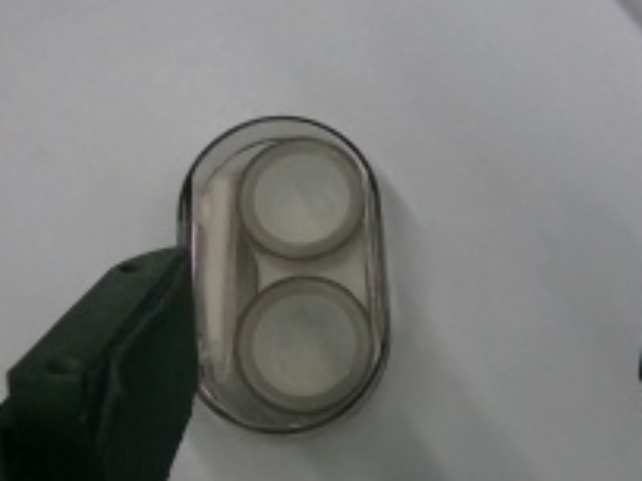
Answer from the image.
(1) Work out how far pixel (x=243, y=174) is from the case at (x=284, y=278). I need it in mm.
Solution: 24 mm
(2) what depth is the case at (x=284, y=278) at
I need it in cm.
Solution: 13.5 cm
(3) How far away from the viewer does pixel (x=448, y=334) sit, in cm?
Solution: 14.6 cm
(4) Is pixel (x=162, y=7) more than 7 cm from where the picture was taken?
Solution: yes
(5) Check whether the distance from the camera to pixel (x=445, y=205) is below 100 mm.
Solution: no
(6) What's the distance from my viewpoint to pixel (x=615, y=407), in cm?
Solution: 13.9 cm
